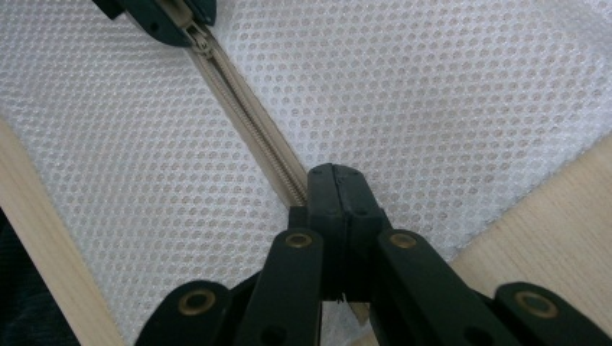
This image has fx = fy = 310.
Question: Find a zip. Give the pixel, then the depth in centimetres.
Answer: (253, 114), 12 centimetres

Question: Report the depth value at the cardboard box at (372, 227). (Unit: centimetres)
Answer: I can't find the cardboard box in this picture.

